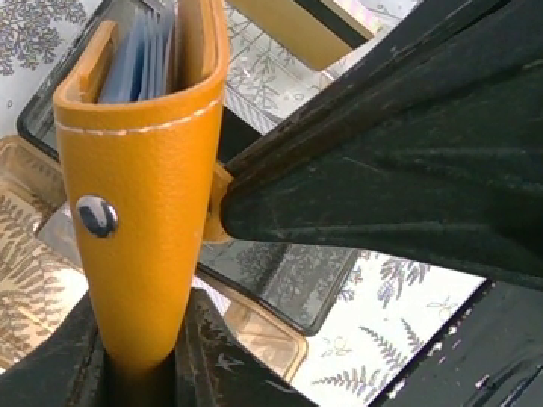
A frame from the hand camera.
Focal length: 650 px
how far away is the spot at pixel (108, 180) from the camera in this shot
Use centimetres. 8.3 cm.
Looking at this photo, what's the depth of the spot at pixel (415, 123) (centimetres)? 11.9 cm.
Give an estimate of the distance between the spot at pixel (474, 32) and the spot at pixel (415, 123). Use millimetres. 17 mm.
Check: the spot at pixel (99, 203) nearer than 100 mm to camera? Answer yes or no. Yes.
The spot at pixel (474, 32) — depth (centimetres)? 11.3 cm.
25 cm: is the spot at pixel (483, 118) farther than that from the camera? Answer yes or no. No.
